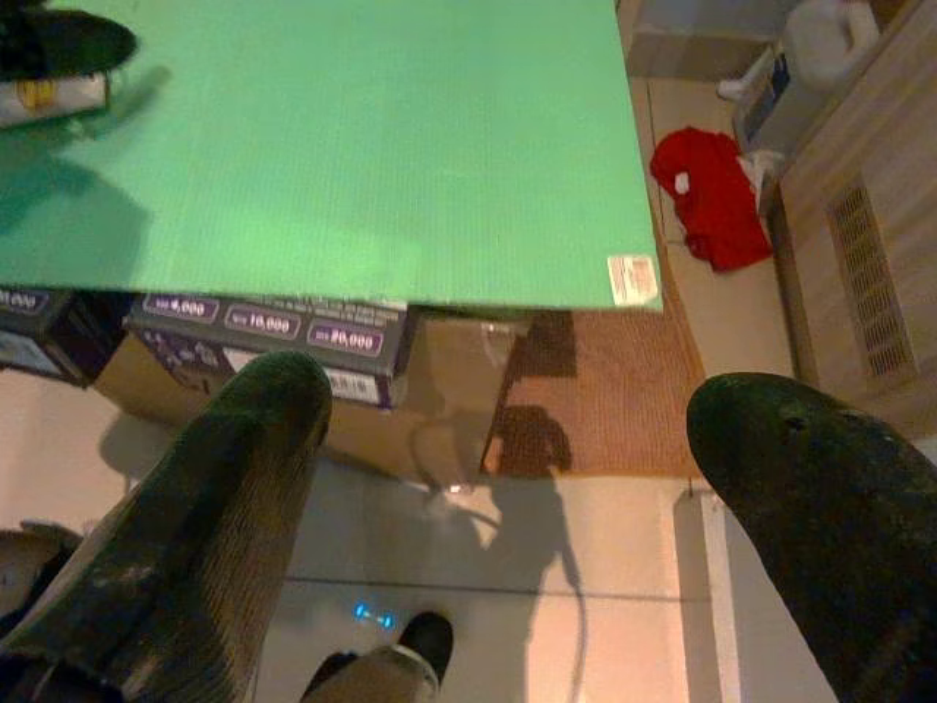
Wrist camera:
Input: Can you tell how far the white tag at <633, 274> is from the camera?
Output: 29.1 cm.
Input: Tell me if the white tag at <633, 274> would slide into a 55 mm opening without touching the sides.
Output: yes
